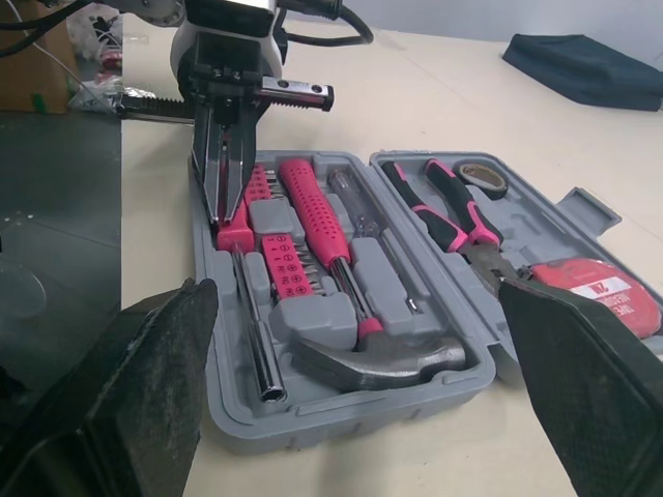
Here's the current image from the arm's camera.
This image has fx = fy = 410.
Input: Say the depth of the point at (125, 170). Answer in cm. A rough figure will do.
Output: approximately 28 centimetres
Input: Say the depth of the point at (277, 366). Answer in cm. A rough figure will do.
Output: approximately 17 centimetres
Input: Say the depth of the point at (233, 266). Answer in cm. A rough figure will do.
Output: approximately 21 centimetres
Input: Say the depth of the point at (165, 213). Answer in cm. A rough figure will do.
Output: approximately 25 centimetres
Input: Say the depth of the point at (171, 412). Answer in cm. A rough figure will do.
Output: approximately 7 centimetres
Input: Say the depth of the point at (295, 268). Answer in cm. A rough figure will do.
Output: approximately 21 centimetres
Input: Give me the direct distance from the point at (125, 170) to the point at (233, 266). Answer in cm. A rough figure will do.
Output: approximately 13 centimetres
